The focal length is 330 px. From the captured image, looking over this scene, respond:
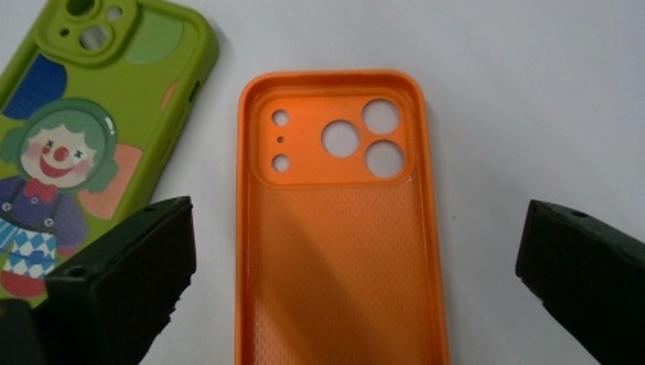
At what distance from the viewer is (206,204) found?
13.6 cm

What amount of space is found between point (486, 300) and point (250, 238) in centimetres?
9.5

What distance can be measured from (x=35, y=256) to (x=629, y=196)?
233 mm

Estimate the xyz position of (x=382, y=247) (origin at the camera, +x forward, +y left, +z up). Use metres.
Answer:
(0.130, -0.024, -0.025)

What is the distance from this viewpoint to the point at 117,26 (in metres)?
0.14

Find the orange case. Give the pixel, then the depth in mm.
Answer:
(339, 251), 130 mm

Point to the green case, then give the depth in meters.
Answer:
(84, 143), 0.131 meters

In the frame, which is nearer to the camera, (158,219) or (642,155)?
(158,219)

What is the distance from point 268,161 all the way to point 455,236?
82mm

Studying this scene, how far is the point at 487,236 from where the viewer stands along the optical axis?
0.433 feet

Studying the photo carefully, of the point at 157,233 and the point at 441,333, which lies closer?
the point at 157,233

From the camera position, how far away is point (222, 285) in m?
0.13

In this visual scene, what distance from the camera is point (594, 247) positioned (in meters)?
0.07

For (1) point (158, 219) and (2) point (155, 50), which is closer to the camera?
(1) point (158, 219)

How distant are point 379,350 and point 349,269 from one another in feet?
0.10

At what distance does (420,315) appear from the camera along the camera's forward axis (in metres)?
0.12

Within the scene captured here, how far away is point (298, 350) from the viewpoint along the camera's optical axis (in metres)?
0.12

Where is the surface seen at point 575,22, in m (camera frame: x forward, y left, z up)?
(0.153, -0.118, 0.075)

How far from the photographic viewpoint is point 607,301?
0.07 meters
